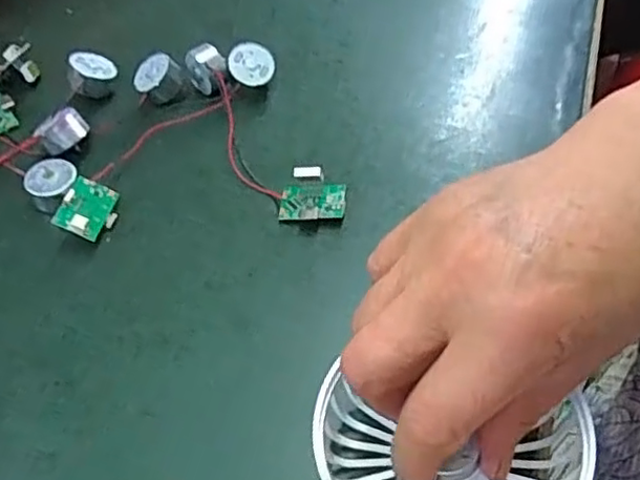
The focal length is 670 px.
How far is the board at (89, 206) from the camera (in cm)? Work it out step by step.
Edges: (101, 184), (75, 236)
Actual size ≈ 2.7 cm
Size in the image = √((101 - 75)² + (236 - 184)²) = 58 px
Depth = focal length · actual size / size in the image = 670 · 2.7 / 58 = 31.2 cm
